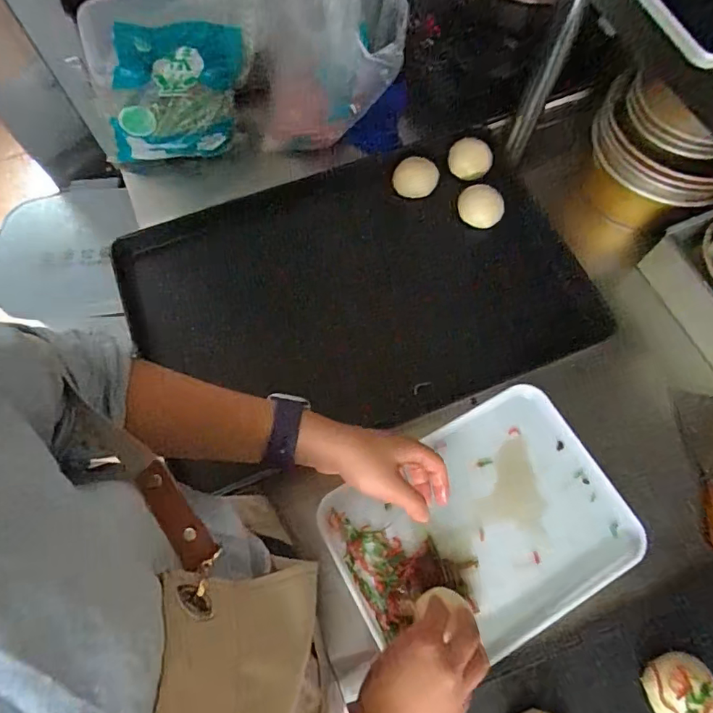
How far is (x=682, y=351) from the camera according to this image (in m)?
0.69

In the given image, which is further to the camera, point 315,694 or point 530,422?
point 530,422

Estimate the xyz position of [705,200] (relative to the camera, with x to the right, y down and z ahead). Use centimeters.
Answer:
(46.3, -20.7, 65.9)

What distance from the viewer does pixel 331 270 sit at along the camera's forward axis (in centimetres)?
79.5

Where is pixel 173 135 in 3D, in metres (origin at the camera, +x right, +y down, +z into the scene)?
(-0.262, -0.317, 0.713)

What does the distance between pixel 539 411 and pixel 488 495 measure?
0.401 ft

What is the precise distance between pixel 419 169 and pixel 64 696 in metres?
0.72

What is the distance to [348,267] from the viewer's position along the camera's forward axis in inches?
31.30

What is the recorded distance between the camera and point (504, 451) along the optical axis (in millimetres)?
617

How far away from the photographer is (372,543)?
1.863 ft

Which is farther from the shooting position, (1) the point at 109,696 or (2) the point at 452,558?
(2) the point at 452,558

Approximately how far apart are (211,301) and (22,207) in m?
0.70

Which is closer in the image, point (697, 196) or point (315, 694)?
point (315, 694)

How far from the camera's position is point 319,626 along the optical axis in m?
0.55

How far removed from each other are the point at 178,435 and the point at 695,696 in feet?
1.83

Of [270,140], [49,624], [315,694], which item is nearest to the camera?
[49,624]

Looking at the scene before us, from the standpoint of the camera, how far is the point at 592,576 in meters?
0.56

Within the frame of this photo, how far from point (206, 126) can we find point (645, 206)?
0.64 m

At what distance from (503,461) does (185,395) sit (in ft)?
1.30

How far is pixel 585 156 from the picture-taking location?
2.353 feet

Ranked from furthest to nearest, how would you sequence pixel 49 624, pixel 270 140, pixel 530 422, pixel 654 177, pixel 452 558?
pixel 270 140, pixel 654 177, pixel 530 422, pixel 452 558, pixel 49 624

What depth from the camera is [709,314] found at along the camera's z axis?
2.178 ft

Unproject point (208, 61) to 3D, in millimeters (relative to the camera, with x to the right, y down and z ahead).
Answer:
(-204, -407, 685)
